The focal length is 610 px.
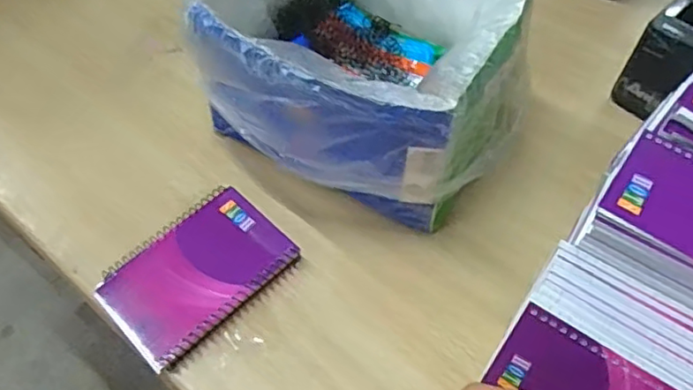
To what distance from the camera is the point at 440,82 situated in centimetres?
39.7

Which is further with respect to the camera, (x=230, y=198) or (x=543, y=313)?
(x=230, y=198)

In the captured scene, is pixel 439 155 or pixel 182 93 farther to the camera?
pixel 182 93

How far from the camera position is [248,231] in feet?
1.559

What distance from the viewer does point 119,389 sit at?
4.313 feet

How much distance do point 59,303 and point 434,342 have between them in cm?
128.3

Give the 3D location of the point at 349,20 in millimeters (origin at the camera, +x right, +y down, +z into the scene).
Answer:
(2, -166, 569)

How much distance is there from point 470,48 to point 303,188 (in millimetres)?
204

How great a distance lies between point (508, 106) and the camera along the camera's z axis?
48.2cm

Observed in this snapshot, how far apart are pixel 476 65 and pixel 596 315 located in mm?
169

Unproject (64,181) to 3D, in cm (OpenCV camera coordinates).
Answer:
(-23.0, -1.1, 48.2)

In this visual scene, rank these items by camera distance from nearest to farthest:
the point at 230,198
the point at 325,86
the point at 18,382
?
the point at 325,86 → the point at 230,198 → the point at 18,382

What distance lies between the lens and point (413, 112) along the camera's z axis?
370 millimetres

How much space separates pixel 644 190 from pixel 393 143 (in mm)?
156

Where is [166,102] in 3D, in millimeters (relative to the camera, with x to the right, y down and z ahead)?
(-169, -86, 553)

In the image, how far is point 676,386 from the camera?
1.174 ft

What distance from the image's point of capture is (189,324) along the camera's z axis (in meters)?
0.426

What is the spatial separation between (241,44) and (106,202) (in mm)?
192

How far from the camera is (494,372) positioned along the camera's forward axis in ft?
1.359

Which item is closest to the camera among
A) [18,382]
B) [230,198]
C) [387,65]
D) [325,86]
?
[325,86]

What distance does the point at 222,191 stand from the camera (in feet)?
1.641

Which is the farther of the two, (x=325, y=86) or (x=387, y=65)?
(x=387, y=65)

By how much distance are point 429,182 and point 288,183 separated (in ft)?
0.513
